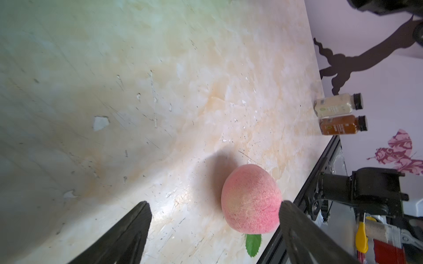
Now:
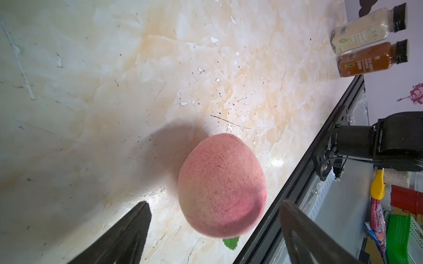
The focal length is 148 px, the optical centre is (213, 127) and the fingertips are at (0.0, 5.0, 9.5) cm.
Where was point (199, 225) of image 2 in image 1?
[243, 220]
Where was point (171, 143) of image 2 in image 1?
[215, 167]
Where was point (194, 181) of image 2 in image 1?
[242, 190]
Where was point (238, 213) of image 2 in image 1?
[270, 213]
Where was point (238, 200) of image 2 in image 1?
[269, 204]
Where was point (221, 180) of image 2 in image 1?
[259, 190]
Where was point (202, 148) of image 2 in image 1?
[243, 170]
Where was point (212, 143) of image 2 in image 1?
[248, 168]
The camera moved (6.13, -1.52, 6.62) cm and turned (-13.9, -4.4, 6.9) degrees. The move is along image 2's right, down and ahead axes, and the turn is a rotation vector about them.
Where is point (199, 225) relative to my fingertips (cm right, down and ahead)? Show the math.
Same point in image 1: (243, 220)
Lens distortion: small
Without the rotation = (243, 220) rotated by (13.9, 4.4, -6.9) degrees = (259, 173)
Parallax in x = 259 − 199 = 60 px
Pixels from centre = 259 − 213 = 46 px
Depth = (focal length × move right − pixels from centre × move ahead) / parallax = (148 × 6.13 − 46 × 6.62) / 60 = (907.24 − 304.52) / 60 = 602.72 / 60 = 10.0 cm
Right of the camera ≈ -0.9 cm
Down from the camera ≈ 6.2 cm
From the fingertips = (right, down, depth) − fingertips = (-0.9, 6.2, 10.0) − (0.0, 5.0, 9.5) = (-0.9, 1.2, 0.5) cm
Between the fingers? maybe
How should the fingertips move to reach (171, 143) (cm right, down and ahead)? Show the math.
Same point in image 1: (215, 167)
Lens distortion: small
Without the rotation = (215, 167) rotated by (13.9, 4.4, -6.9) degrees = (229, 129)
Parallax in x = 229 − 171 = 58 px
Pixels from centre = 229 − 213 = 16 px
Depth = (focal length × move right − pixels from centre × move ahead) / parallax = (148 × 6.13 − 16 × 6.62) / 58 = (907.24 − 105.92) / 58 = 801.32 / 58 = 13.8 cm
Right of the camera = (x − centre x) × depth / focal length = (171 − 213) × 13.8 / 148 = -3.9 cm
Down from the camera = (y − centre y) × depth / focal length = (143 − 127) × 13.8 / 148 = 1.5 cm
From the fingertips = (right, down, depth) − fingertips = (-3.9, 1.5, 13.8) − (0.0, 5.0, 9.5) = (-3.9, -3.5, 4.3) cm
Between the fingers? no
